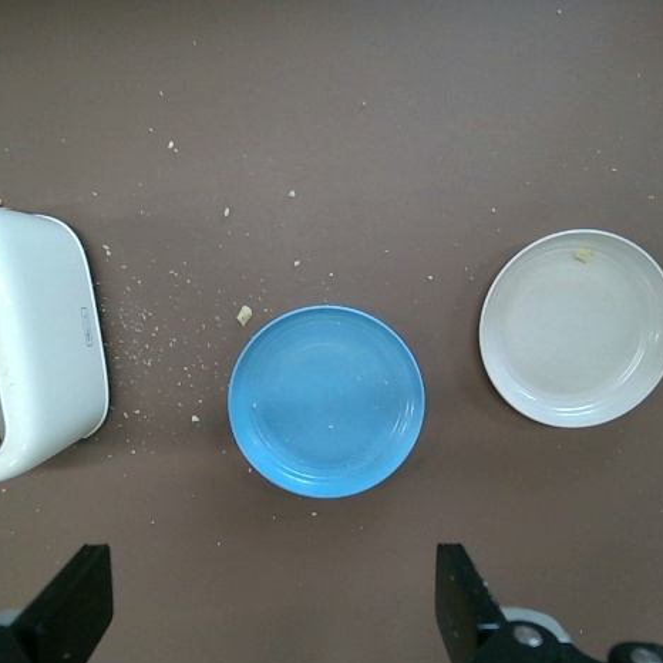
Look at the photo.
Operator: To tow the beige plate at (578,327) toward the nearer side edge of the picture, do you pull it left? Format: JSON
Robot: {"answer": "no"}
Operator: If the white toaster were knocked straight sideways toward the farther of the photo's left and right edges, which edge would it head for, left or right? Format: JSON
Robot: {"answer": "right"}
